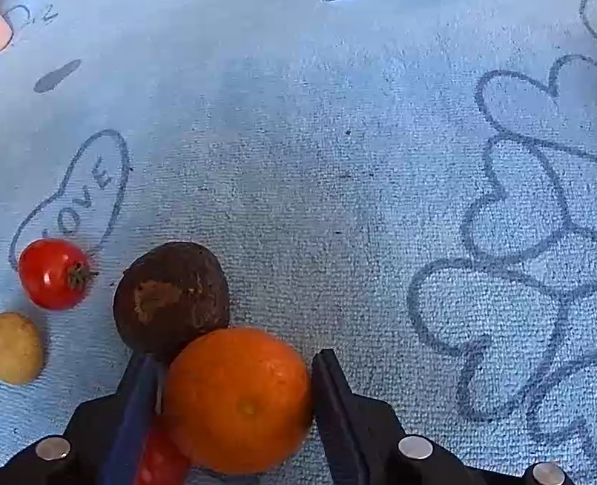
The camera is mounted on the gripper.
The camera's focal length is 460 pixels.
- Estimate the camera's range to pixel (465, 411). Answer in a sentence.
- Along the camera's viewing axis, pixel (465, 411) is 11.6 cm out.
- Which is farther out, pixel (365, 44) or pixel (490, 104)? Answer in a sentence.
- Between pixel (365, 44) and pixel (490, 104), the object deeper in the scene is pixel (365, 44).
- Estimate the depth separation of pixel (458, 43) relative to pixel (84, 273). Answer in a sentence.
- Relative to the camera, pixel (458, 43) is deeper than pixel (84, 273) by 4.1 cm.
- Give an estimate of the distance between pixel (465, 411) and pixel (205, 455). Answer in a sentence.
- As the crow flies, pixel (465, 411) to pixel (205, 455) is 7.1 cm.
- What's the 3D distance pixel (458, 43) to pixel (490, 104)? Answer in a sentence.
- The distance separating pixel (458, 43) and pixel (490, 104) is roughly 4.4 cm.
